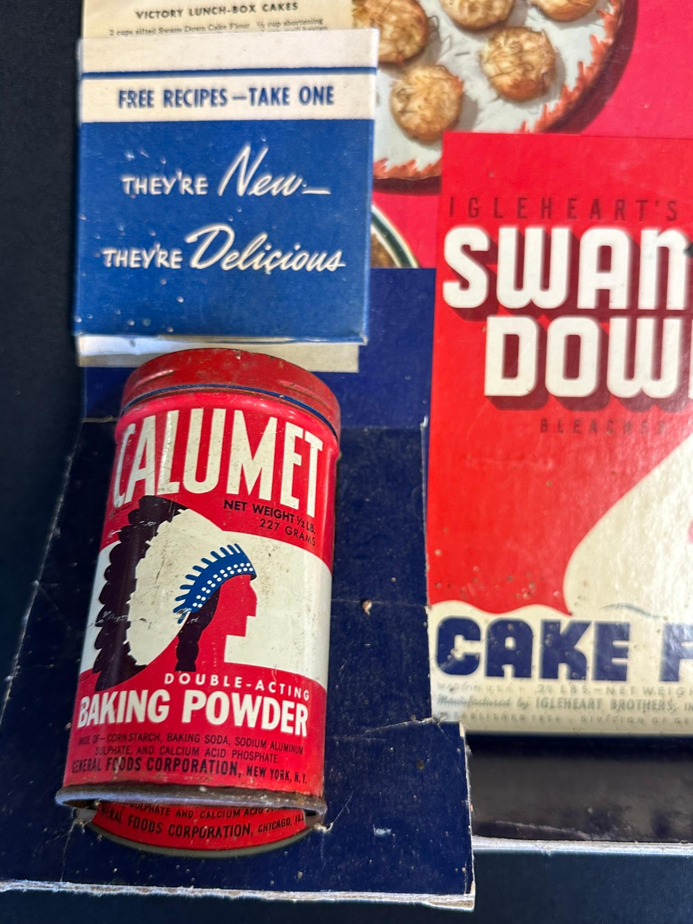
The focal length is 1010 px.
<question>What distance is the metal tin lid at (x=233, y=378) from the camera at? Round it. Reply in plain English.</question>
<answer>The depth of the metal tin lid at (x=233, y=378) is 27 centimetres.</answer>
<question>How far off is the calumet baking powder tin at (x=213, y=592) from the metal tin lid at (x=233, y=378)? Round it. Reply in plain English.</question>
<answer>Measured in 3D, the distance from the metal tin lid at (x=233, y=378) to the calumet baking powder tin at (x=213, y=592) is 6 centimetres.</answer>
<question>does the blue recipe card at (x=224, y=185) sit further than 60 centimetres away from the lens</question>
<answer>no</answer>
<question>What's the distance from my viewpoint to point (x=609, y=410)? Round it. Reply in plain English.</question>
<answer>The camera is separated from point (x=609, y=410) by 31 centimetres.</answer>
<question>Please give distance of the blue recipe card at (x=224, y=185) from point (x=414, y=707). Round it. Reply in plain English.</question>
<answer>The 3D distance between the blue recipe card at (x=224, y=185) and point (x=414, y=707) comes to 17 centimetres.</answer>
<question>What is the direct line distance between point (x=609, y=410) and point (x=199, y=377)? Round it. Reply in plain English.</question>
<answer>The Euclidean distance from point (x=609, y=410) to point (x=199, y=377) measures 13 centimetres.</answer>
<question>distance camera point (x=649, y=505)
Round it. Reply in plain English.</question>
<answer>The camera is separated from point (x=649, y=505) by 31 centimetres.</answer>
